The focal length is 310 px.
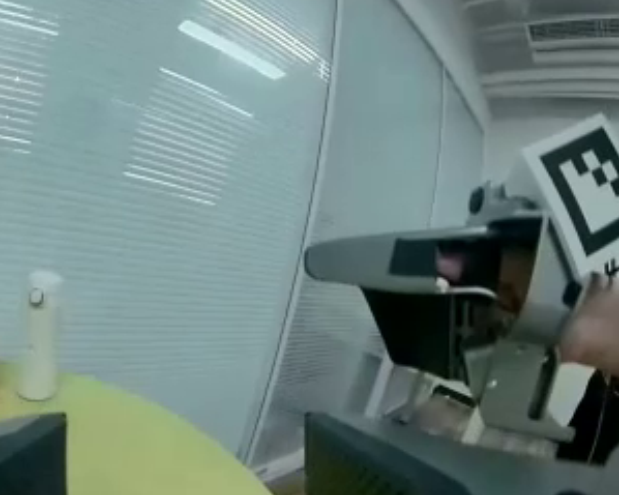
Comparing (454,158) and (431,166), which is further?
(454,158)

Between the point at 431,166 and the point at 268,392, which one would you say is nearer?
the point at 268,392

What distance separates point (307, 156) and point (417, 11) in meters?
1.285

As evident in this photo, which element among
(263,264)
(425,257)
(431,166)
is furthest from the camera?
(431,166)

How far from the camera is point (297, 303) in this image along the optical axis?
106.4 cm

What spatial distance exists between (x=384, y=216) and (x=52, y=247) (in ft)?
4.177

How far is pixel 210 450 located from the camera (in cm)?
38.0

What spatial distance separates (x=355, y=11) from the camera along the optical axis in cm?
113.7

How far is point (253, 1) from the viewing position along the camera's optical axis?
783mm

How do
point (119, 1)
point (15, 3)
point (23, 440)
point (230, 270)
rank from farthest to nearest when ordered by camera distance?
point (230, 270) → point (119, 1) → point (15, 3) → point (23, 440)

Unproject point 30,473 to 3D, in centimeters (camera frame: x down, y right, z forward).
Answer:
(5.4, -6.0, 4.1)

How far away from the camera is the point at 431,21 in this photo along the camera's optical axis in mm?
1711

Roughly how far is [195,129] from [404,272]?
69.0 cm

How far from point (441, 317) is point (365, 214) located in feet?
3.737

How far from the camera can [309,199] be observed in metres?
1.052

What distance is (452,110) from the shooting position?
202.0 centimetres

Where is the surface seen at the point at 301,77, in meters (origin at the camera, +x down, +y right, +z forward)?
(-0.538, -0.001, 0.958)

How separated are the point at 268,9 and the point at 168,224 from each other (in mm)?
718

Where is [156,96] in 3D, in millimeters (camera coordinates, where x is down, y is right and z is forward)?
(-356, -324, 612)

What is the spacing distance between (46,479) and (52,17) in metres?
0.775

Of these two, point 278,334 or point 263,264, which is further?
point 278,334

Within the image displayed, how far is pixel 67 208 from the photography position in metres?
0.494

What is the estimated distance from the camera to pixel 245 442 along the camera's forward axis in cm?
101.5
